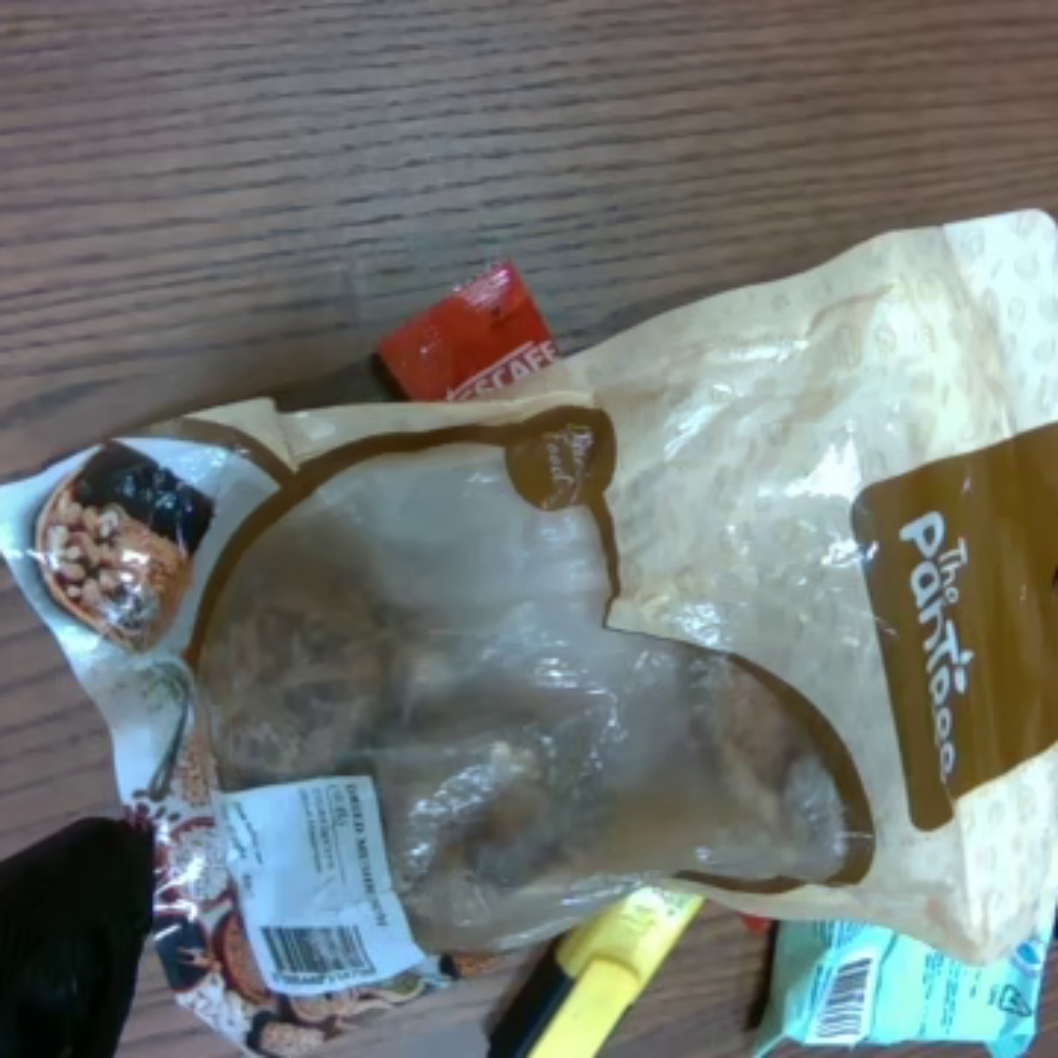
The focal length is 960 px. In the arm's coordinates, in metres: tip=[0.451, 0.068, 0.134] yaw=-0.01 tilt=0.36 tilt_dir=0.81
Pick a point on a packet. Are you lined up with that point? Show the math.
Packet: pixel (595, 636)
Going straight down, the gripper lands at: (489, 623)
Offset right in the picture ≈ 0.020 m
Offset up in the picture ≈ -0.002 m
Picture right, in the arm's axes = (cos(yaw), sin(yaw)) = (cos(-0.01), sin(-0.01)) = (1.000, -0.010)
Picture up, in the arm's axes = (-sin(yaw), cos(yaw)) = (0.010, 1.000)
Move = offset right × picture right + offset up × picture up = 0.020 × (1.000, -0.010) + (-0.002) × (0.010, 1.000) = (0.020, -0.002) m
New position = tip + move = (0.451, 0.068) + (0.020, -0.002) = (0.471, 0.066) m
Length of the move = √(0.020² + (-0.002)²) = 0.02010 m
Lined up (within 0.02 m)? 0.02010 ≥ 0.02, so no
